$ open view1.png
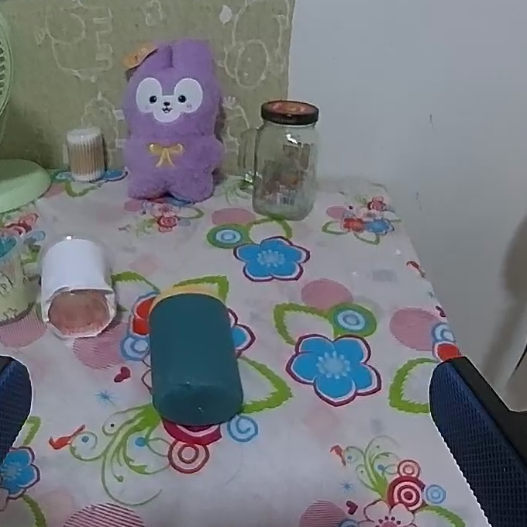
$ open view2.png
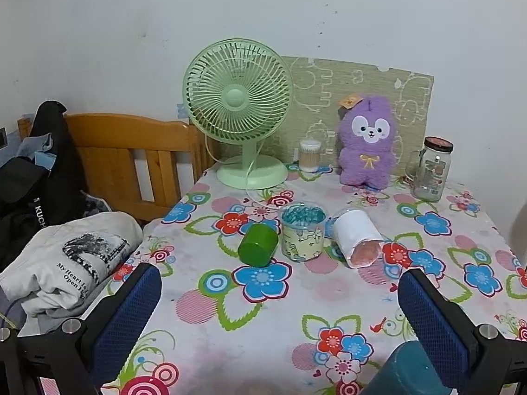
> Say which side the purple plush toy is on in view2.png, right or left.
right
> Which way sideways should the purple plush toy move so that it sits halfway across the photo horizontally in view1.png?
right
